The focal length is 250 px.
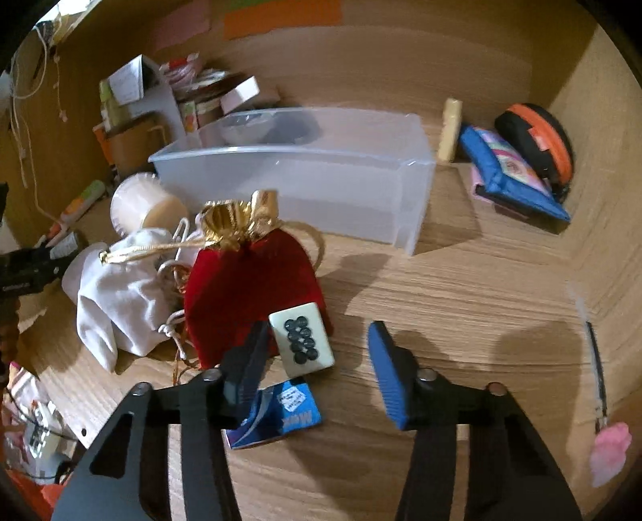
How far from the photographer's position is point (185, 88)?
26.5 centimetres

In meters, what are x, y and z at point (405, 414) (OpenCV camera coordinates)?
(0.026, 0.043, 0.060)

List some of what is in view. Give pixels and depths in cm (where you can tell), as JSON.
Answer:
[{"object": "red velvet pouch", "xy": [249, 293], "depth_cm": 12.3}, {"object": "white mahjong tile", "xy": [302, 340], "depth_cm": 11.6}, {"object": "clear plastic bin", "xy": [305, 176]}, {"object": "blue pouch", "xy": [510, 172], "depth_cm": 18.4}, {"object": "pink-tipped pen", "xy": [598, 381]}, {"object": "blue packet", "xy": [281, 417], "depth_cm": 10.1}]

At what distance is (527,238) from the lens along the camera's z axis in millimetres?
197

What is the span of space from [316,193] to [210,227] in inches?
3.49

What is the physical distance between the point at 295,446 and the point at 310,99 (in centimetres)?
44.6

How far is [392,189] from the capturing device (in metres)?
0.150

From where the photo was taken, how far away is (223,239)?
0.111 meters

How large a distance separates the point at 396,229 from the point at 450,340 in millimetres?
88

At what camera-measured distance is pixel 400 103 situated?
1.036 feet

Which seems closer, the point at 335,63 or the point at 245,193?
the point at 245,193

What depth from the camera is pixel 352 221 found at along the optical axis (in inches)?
7.25

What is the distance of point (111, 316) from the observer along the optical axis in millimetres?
98

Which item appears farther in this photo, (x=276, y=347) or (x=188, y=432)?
(x=276, y=347)

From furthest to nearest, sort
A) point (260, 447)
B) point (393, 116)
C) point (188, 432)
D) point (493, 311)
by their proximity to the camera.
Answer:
point (393, 116), point (493, 311), point (260, 447), point (188, 432)

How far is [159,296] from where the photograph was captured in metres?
0.111

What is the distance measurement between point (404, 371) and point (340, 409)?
0.172 ft

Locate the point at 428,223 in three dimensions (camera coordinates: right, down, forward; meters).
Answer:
(0.104, -0.040, 0.214)
